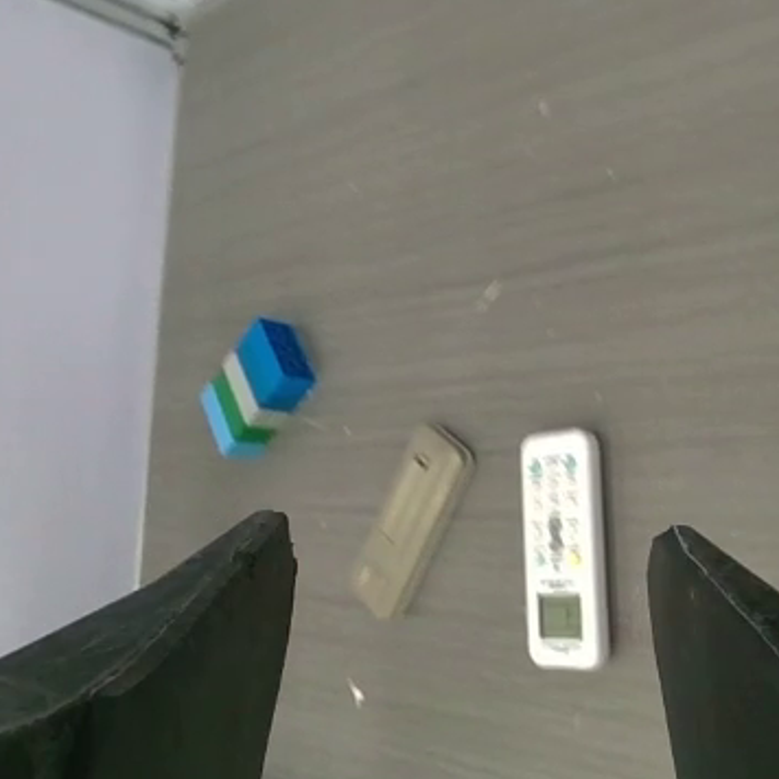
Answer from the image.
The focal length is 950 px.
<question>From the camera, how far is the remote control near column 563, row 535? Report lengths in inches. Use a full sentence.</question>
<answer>In camera coordinates, the remote control near column 563, row 535 has a depth of 21.0 in.</answer>
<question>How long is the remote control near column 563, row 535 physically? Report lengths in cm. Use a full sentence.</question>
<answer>A ruler laid along the remote control near column 563, row 535 would read about 13.2 cm.</answer>
